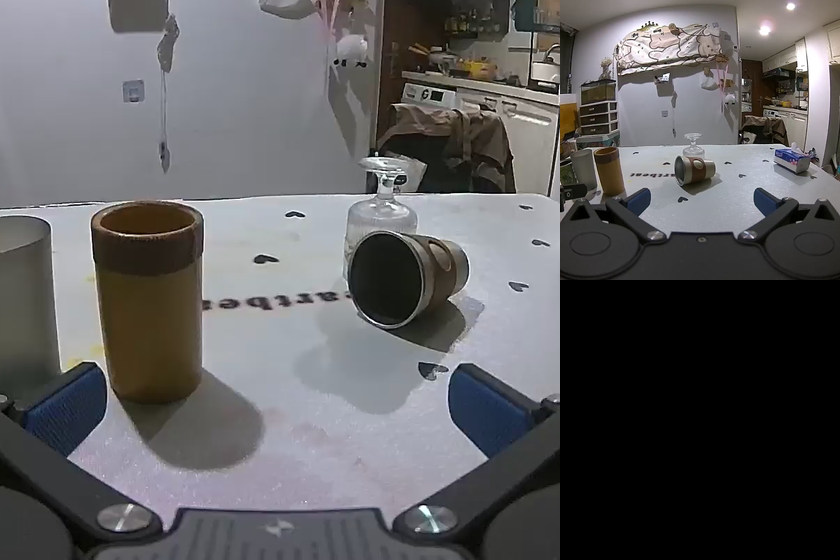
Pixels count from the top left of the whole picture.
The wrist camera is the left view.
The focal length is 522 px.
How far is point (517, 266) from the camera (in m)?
0.594
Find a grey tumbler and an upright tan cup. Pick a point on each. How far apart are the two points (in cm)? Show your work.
Grey tumbler: at (3, 300), depth: about 30.0 cm
Upright tan cup: at (147, 300), depth: about 31.0 cm
Gap in the image plane: about 9.6 cm
Depth gap = 31.0 - 30.0 = 1.0 cm
Distance = sqrt(gap in the image plane^2 + depth gap^2) = sqrt(9.6^2 + 1.0^2) = 9.7 cm
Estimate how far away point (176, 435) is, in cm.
31.0
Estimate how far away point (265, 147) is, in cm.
140.6
